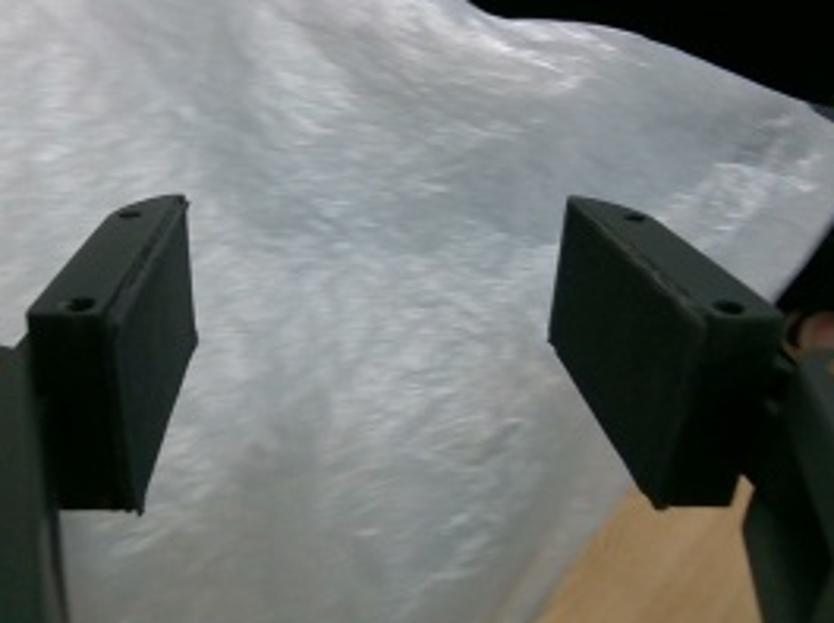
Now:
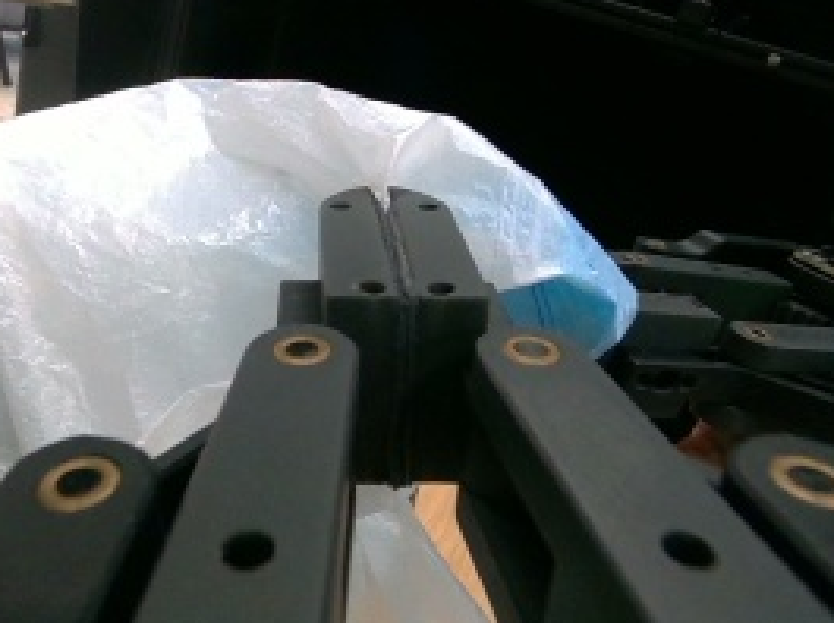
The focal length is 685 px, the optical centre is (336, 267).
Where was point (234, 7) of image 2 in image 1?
out of view
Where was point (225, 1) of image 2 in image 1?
out of view
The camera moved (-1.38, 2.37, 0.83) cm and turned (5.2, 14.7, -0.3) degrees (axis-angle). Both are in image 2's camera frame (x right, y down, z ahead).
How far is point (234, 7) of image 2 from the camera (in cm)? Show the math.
Same point in image 1: out of view, so can't triangulate
Depth ≈ 161.4 cm
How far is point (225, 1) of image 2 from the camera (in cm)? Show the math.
Same point in image 1: out of view, so can't triangulate
Depth ≈ 160.6 cm
